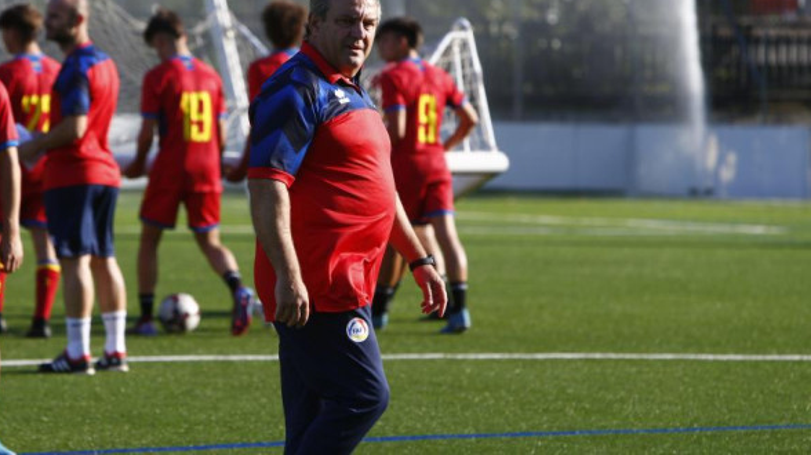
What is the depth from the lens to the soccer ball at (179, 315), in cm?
2081.2
